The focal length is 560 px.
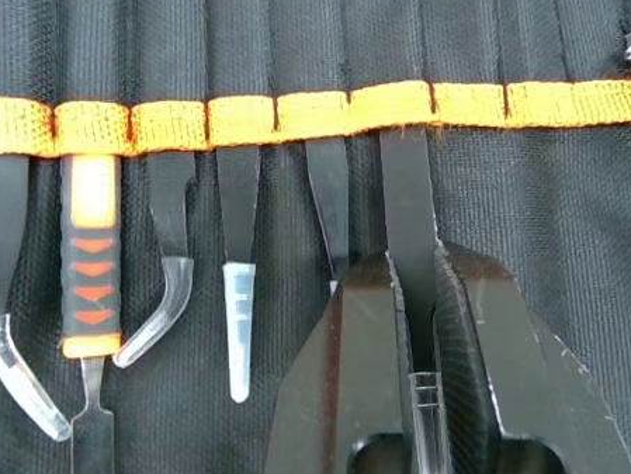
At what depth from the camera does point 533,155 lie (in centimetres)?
11.0

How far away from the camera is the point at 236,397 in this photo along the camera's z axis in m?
0.10

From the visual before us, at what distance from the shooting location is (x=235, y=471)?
103mm

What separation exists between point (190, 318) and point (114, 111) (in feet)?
0.14

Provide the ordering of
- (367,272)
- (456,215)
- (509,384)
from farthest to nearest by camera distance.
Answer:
1. (456,215)
2. (367,272)
3. (509,384)

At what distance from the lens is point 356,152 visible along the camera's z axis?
0.358ft

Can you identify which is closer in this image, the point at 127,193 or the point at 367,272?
the point at 367,272

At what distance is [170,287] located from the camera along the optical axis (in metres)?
0.10

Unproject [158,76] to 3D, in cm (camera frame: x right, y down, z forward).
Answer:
(-3.0, -3.1, 10.7)

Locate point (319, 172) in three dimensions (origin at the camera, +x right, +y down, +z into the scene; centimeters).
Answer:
(0.1, -1.3, 10.7)

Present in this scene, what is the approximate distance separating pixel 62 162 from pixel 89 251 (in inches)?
0.69

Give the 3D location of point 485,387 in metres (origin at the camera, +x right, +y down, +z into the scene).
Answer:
(0.019, 0.017, 0.062)

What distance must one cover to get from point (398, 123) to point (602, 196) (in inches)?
1.80

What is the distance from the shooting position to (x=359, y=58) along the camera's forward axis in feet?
0.36

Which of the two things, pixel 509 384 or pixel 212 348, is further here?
pixel 212 348

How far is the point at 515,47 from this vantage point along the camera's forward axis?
0.367 ft

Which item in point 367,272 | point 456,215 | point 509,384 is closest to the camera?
point 509,384

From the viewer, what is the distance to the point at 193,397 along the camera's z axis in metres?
0.10

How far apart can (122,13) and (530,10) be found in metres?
0.08

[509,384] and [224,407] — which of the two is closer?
[509,384]

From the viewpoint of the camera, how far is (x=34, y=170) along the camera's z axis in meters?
0.11

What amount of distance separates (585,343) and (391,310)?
0.180ft

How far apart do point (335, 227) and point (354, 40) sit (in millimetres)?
38
